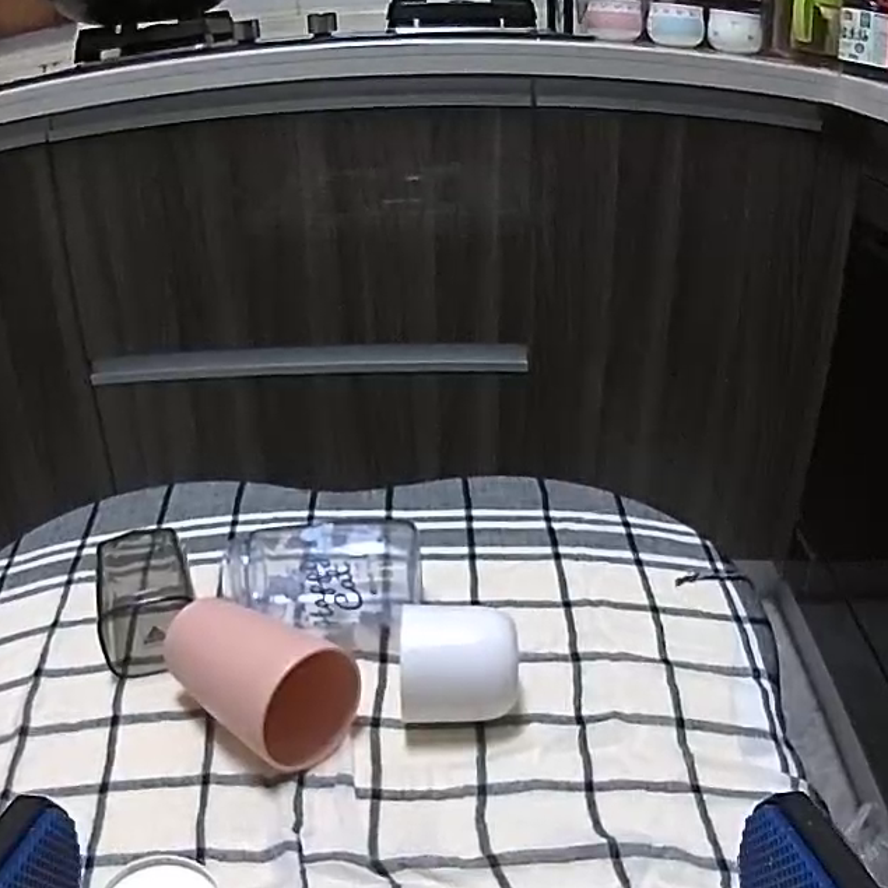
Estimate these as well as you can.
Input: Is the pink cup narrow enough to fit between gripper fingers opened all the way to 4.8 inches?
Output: Yes
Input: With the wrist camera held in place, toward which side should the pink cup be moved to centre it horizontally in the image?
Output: right
